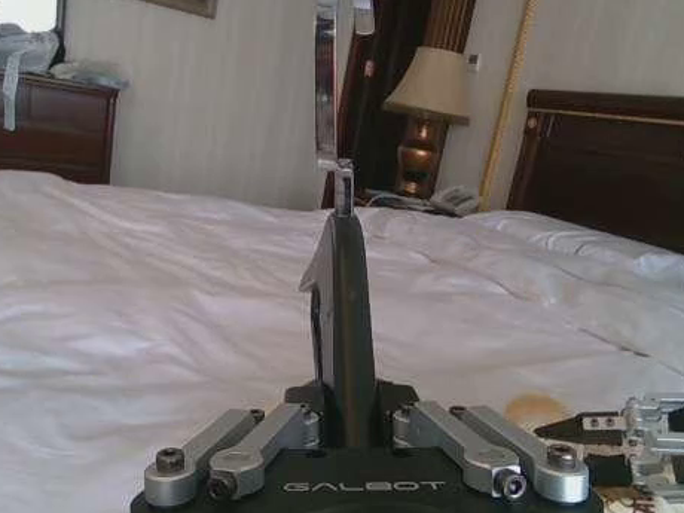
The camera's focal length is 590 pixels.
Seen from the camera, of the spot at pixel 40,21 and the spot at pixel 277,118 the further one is the spot at pixel 277,118.
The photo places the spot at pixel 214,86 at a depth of 3.69 m.
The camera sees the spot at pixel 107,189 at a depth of 1.64 m.
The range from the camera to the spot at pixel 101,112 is 2.94 m.
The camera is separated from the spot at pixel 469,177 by 3.02 m.
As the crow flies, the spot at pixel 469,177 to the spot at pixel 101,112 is 1.91 m.
